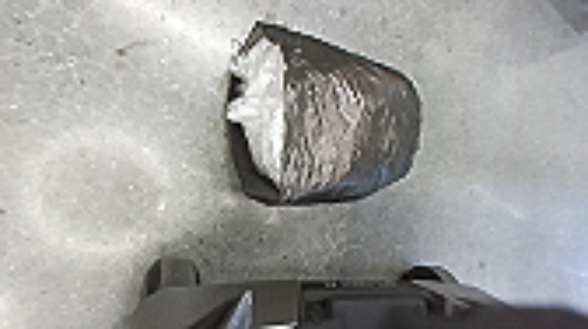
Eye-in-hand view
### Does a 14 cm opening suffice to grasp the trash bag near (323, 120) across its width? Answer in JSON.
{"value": false}

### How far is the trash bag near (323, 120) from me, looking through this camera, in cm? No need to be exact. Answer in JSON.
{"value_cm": 48}

